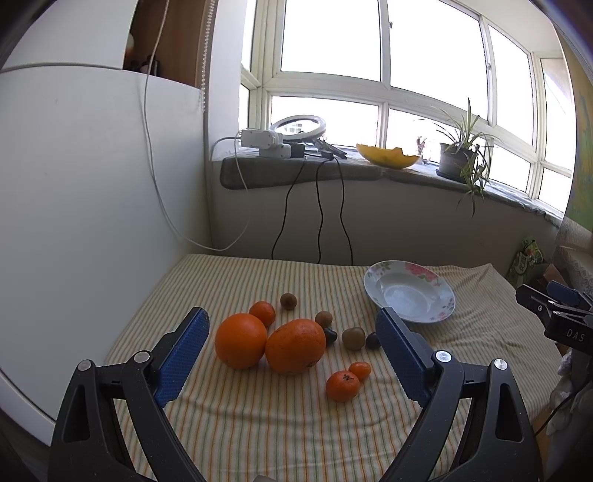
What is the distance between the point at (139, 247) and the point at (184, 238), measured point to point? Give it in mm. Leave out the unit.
164

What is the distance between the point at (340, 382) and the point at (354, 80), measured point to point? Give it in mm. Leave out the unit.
1379

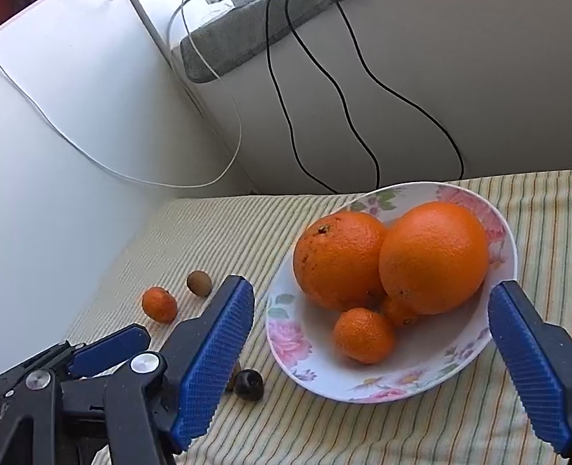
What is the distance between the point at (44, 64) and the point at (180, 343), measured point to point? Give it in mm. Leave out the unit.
575

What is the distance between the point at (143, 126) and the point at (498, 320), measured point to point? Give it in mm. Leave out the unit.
630

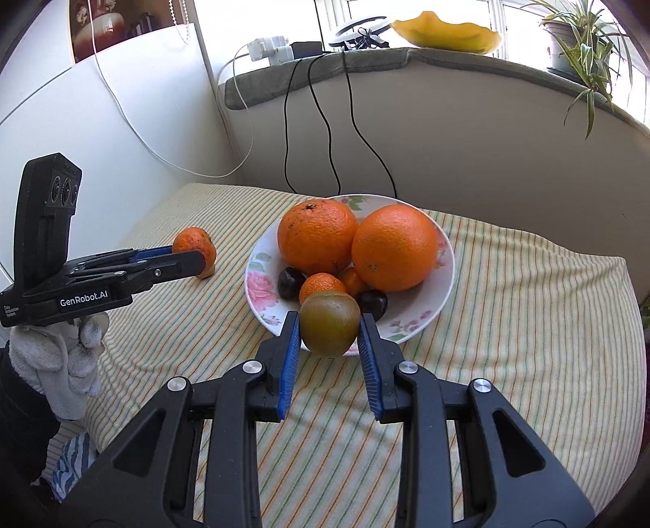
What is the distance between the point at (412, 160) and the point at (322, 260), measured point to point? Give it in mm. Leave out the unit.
306

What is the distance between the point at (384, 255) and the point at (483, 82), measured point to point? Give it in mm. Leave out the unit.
325

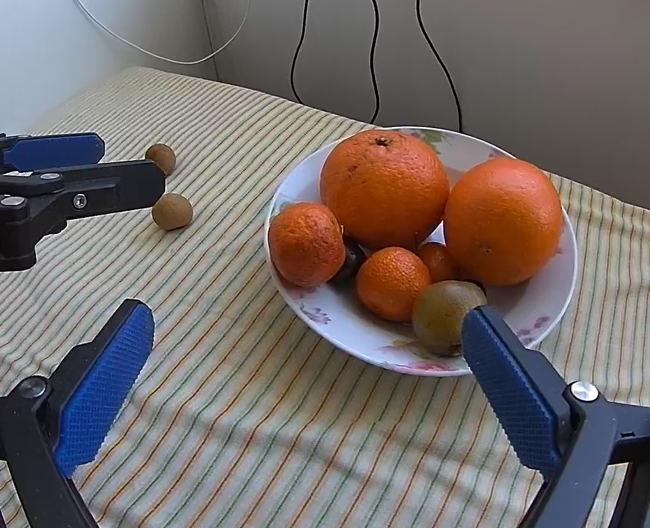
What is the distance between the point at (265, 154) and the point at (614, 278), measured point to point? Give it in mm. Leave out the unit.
276

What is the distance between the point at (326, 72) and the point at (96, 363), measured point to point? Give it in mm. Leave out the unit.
482

